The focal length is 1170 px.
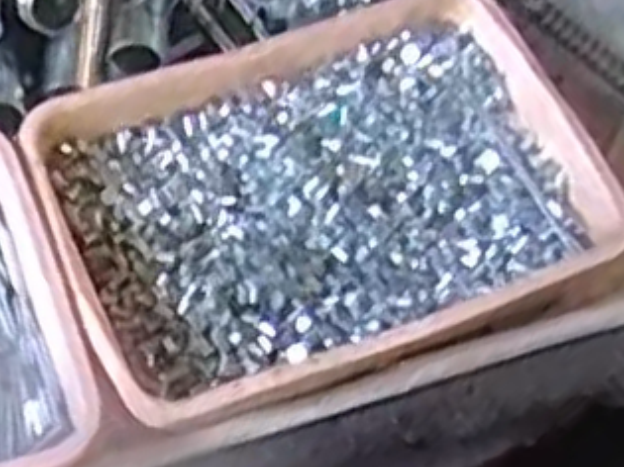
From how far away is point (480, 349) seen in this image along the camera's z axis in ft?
1.46

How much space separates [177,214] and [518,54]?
15.1cm

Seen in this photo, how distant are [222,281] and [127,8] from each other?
0.13m

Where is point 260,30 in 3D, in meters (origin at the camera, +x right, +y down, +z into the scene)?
(-0.023, -0.087, 0.518)

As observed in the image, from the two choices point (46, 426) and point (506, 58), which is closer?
point (46, 426)

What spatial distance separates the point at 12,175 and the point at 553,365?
0.705 ft

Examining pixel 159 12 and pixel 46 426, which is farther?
pixel 159 12

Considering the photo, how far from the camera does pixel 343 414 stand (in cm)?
42.8

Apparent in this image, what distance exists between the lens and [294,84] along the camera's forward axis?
1.581 feet

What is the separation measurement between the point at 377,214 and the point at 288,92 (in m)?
0.07

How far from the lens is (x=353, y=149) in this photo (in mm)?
473

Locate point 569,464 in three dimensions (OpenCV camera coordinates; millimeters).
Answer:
(176, 159, 812)

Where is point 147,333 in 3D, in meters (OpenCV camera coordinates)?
(-0.059, 0.036, 0.420)

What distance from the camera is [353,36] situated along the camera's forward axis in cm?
48.6

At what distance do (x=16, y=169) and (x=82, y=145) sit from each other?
37mm

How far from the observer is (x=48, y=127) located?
0.44 metres

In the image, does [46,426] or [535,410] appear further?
[535,410]

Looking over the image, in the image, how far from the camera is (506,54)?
488mm

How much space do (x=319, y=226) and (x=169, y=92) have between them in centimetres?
7.9

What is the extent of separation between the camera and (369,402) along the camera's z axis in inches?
16.95

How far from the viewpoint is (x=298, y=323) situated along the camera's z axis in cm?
43.5
